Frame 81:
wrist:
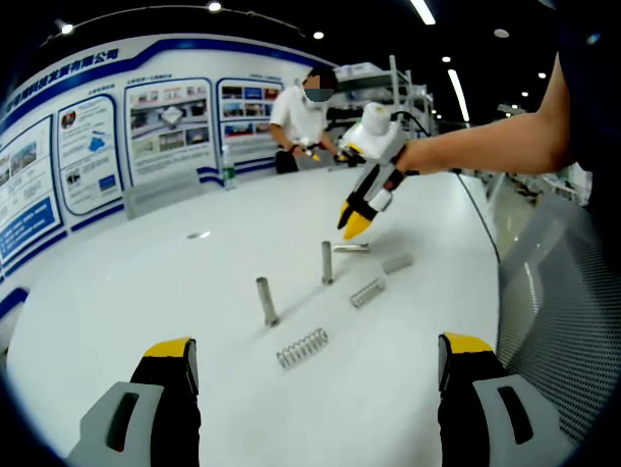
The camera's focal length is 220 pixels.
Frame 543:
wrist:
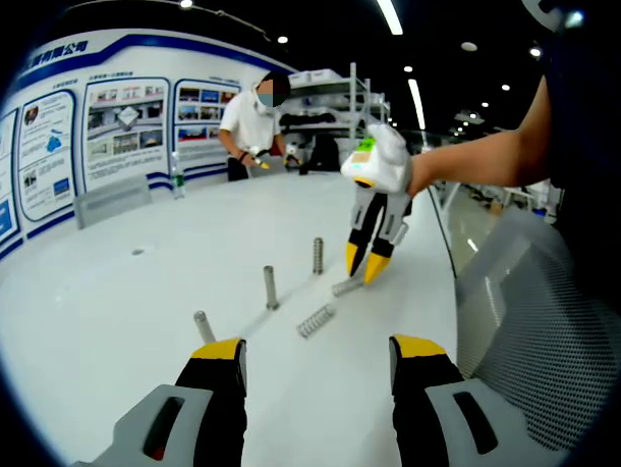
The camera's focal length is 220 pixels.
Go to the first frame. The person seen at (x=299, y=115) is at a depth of 138.2cm.
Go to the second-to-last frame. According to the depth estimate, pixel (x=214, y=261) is 35.2cm from the camera.
